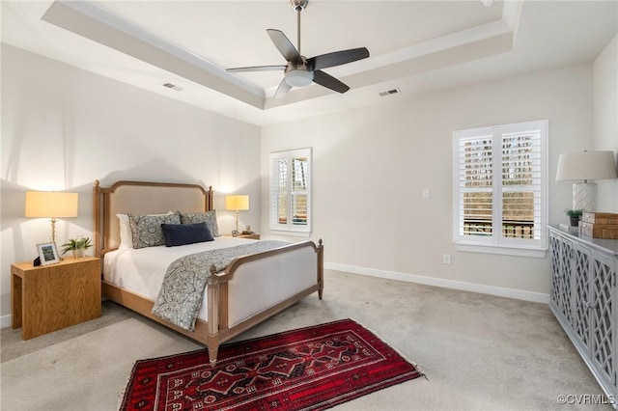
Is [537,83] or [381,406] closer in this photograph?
[381,406]

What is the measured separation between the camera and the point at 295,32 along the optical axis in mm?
3195

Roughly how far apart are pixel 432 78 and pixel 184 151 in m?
3.67

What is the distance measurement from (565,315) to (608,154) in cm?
145

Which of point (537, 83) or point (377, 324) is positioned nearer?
point (377, 324)

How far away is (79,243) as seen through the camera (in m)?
3.06

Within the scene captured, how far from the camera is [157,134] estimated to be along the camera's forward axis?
13.7 ft

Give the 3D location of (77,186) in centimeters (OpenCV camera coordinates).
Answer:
(-267, -22, 336)

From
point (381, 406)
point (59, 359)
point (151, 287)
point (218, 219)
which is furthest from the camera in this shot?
point (218, 219)

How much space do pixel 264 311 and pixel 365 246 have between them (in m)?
2.47

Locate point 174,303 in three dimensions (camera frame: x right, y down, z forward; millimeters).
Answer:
(-1117, 813, 2412)

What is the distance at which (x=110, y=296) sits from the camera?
3.28 metres

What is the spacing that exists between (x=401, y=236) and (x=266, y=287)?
8.14 feet

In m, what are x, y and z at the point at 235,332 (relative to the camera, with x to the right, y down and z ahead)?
(-0.61, 1.05, 2.39)

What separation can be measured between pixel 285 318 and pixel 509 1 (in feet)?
12.1

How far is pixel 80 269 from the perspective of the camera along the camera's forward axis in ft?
9.64

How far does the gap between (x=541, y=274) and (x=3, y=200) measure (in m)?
5.85

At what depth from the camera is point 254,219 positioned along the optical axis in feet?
19.3

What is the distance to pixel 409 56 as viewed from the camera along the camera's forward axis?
354 cm

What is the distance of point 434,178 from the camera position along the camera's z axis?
4.13 meters

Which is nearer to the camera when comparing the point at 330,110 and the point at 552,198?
the point at 552,198

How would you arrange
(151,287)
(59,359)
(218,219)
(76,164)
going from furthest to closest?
(218,219) > (76,164) > (151,287) > (59,359)

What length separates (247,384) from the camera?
1.97 meters
